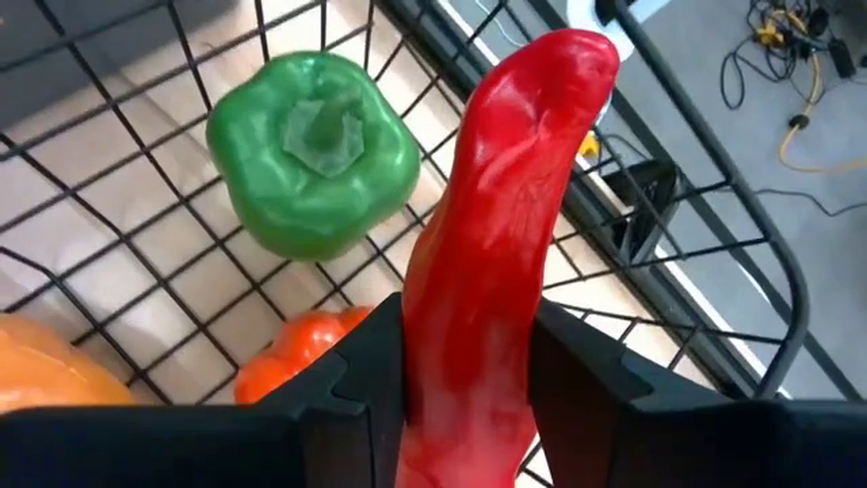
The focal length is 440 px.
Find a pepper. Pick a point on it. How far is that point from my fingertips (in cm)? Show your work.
Where the fingertips would meet: pixel (473, 316), depth ≈ 10.9 cm
Pepper: pixel (312, 143), depth ≈ 14.9 cm
Forward = object depth - fingertip depth = 14.9 - 10.9 = 4.0 cm
Right of the fingertips ≈ -5.1 cm
Down from the fingertips ≈ -5.2 cm
Distance = √(forward² + right² + down²) = √(4.0² + (-5.1)² + (-5.2)²) = 8.3 cm
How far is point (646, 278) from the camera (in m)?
0.271
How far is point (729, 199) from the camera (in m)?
1.630
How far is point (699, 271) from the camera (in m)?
1.527
